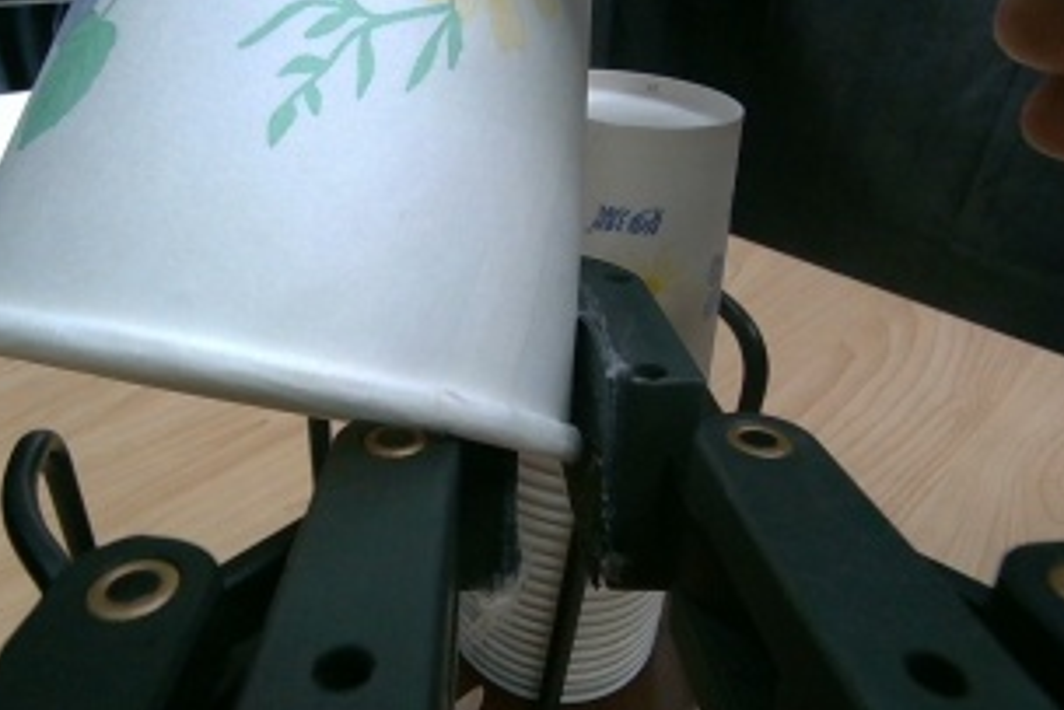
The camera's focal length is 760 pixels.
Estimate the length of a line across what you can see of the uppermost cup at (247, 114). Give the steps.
Real size ≈ 6.3 cm
Edges: (39, 79), (577, 171)
Size in the image = √((577 − 39)² + (171 − 79)²) = 546 px
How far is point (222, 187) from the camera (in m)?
0.074
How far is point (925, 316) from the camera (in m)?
0.489
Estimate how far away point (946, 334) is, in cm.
46.9
